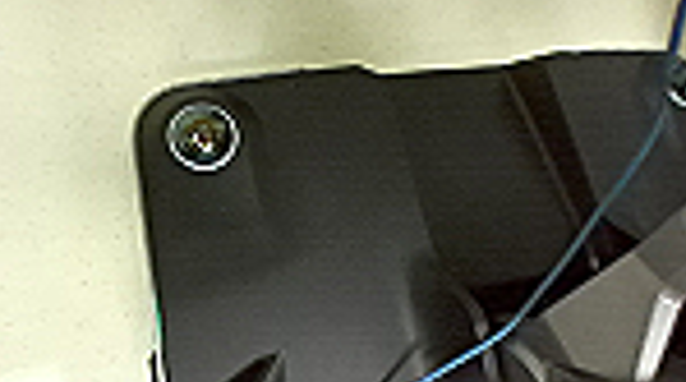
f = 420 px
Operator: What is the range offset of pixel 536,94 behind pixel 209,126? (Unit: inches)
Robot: 5.4
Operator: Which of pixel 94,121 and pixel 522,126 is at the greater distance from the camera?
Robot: pixel 94,121
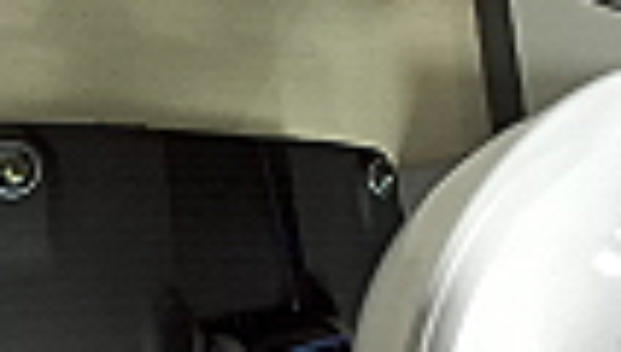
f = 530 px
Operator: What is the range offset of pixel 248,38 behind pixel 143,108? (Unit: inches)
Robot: 6.9
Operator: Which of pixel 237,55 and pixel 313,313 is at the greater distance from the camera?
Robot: pixel 237,55
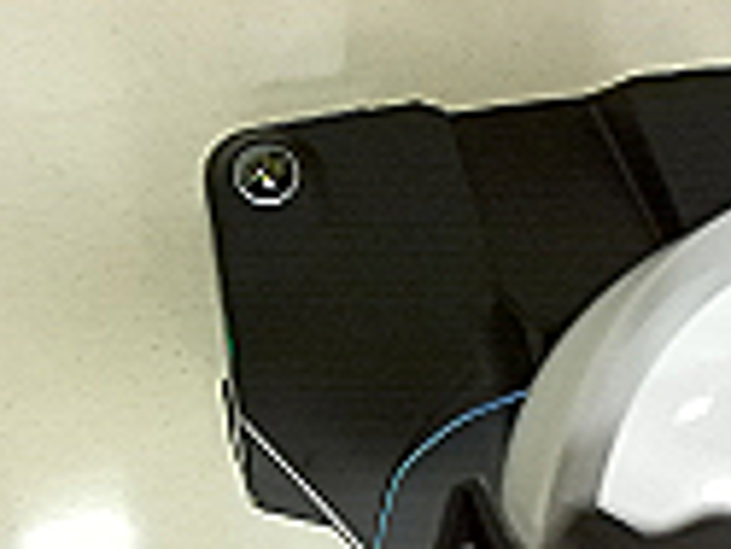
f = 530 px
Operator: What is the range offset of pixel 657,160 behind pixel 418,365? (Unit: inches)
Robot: 3.1
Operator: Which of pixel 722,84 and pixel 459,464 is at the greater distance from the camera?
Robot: pixel 722,84
